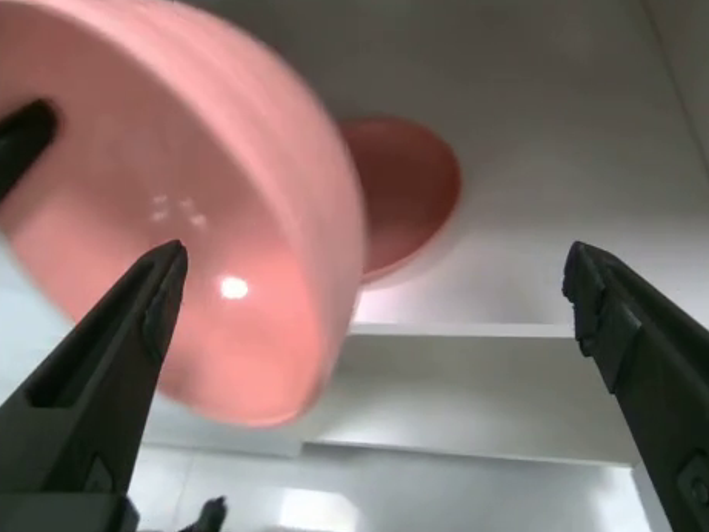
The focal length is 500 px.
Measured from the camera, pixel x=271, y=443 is 22.7 inches away.
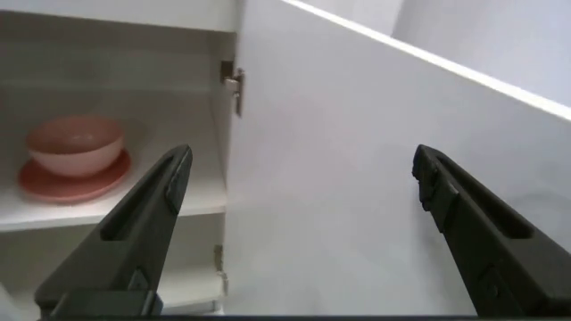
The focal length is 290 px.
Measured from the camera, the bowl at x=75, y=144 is 21.1 inches away.
